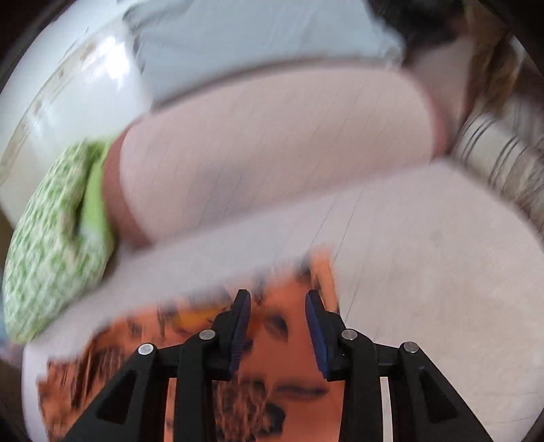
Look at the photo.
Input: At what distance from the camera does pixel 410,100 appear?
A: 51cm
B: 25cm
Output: B
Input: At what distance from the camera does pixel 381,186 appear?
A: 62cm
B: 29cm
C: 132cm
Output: B
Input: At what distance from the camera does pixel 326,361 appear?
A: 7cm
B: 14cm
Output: A
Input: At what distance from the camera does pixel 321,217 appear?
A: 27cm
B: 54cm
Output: A
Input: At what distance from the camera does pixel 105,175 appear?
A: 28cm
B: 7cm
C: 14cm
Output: A
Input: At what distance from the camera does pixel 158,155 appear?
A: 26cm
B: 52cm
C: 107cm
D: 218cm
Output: A
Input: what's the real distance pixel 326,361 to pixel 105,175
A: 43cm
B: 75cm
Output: A
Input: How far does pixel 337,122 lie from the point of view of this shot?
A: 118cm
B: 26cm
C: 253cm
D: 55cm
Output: B
